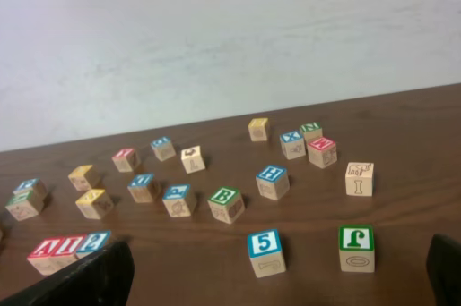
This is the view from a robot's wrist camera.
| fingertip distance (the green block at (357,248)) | 7.0 inches |
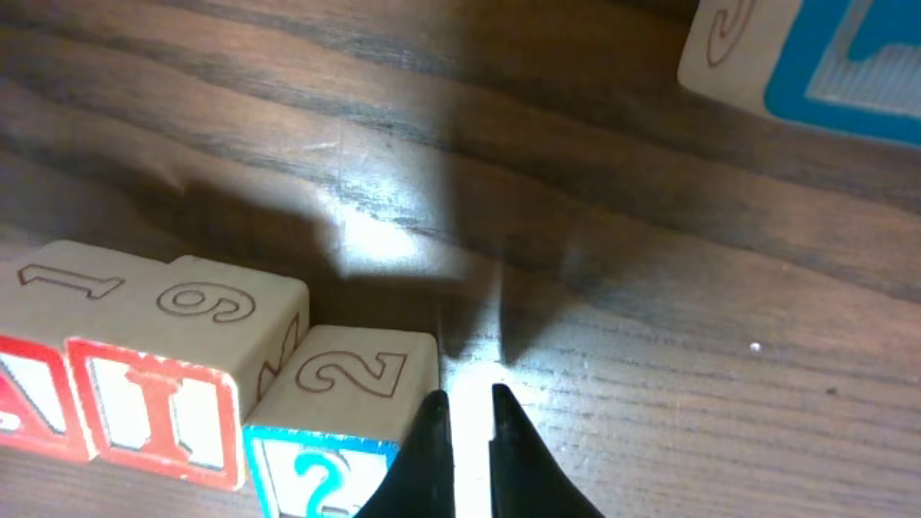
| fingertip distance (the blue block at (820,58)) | 3.2 inches |
